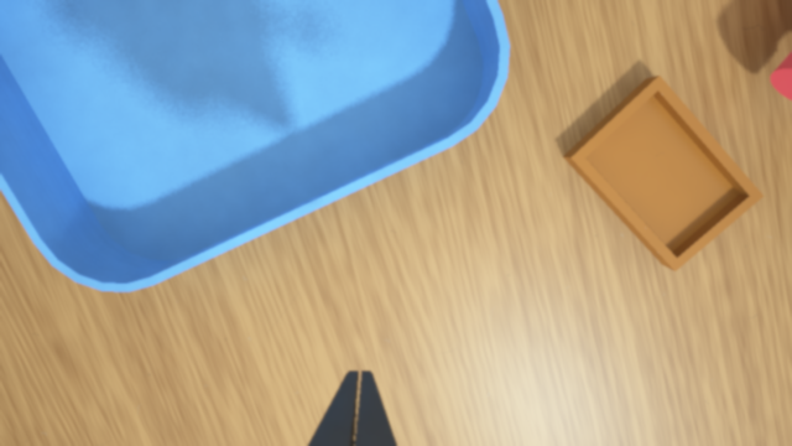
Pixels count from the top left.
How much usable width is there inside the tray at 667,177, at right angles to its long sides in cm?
4.8

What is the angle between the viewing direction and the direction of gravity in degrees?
11

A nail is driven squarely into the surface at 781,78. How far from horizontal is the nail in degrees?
0

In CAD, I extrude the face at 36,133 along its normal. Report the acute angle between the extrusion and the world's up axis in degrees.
90

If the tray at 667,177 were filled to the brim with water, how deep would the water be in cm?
0.8

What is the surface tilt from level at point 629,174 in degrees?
0

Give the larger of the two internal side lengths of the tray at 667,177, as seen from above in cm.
7.6

